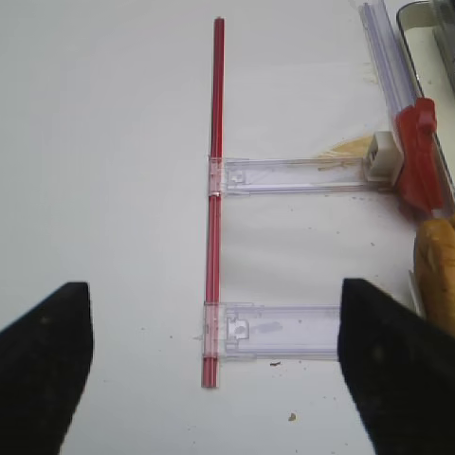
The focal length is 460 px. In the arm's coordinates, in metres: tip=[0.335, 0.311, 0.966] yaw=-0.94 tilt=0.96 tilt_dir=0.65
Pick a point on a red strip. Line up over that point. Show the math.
Red strip: at (212, 279)
Going straight down, the gripper lands at: (225, 433)
Offset right in the image ≈ -0.007 m
Offset up in the image ≈ 0.106 m
Image right, in the arm's axes = (cos(yaw), sin(yaw)) = (cos(-0.94), sin(-0.94)) = (0.590, -0.808)
Image up, in the arm's axes = (-sin(yaw), cos(yaw)) = (0.808, 0.590)
Move = offset right × image right + offset up × image up = -0.007 × (0.590, -0.808) + 0.106 × (0.808, 0.590) = (0.082, 0.068) m
Goal = tip + move = (0.335, 0.311) + (0.082, 0.068) = (0.417, 0.379) m
Length of the move = √(0.082² + 0.068²) = 0.107 m
Lined up before the move (within 0.02 m)? 0.107 ≥ 0.02, so no
